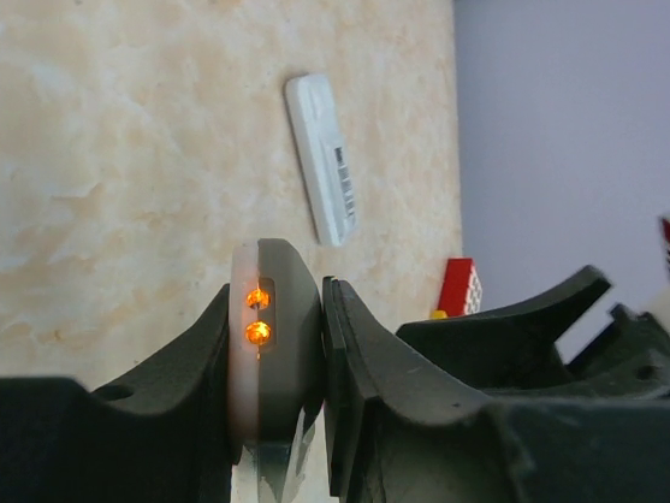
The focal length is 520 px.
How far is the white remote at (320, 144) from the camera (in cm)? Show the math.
True span ≈ 12.8 cm
Opposite edges: (305, 76), (342, 242)
Apparent span = √((342 - 305)² + (242 - 76)²) = 170 px
Depth = focal length · true span / apparent span = 520 · 12.8 / 170 = 39.2 cm
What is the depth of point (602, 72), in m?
0.732
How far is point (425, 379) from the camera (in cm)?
8.5
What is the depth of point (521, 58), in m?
0.792
